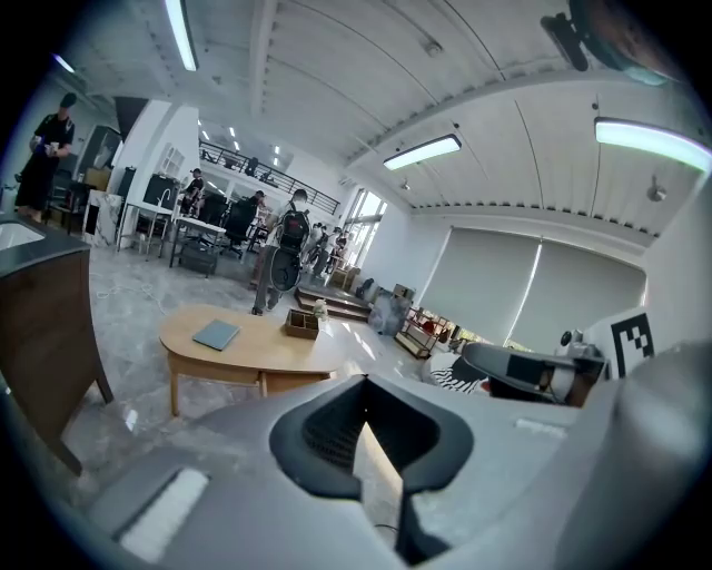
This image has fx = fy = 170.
What depth would a depth sensor at the camera report for the coffee table at (250, 351)? Give it in m. Round it.

About 0.7 metres.

How far does the camera sit from the surface at (460, 290)? Give it in m. Round it.

About 2.7 metres.

Depth estimate for the surface at (210, 264), please. Give it in m. Round it.

About 2.1 metres.

Is the surface at (357, 314) at less than 8 metres from the camera?

Yes.

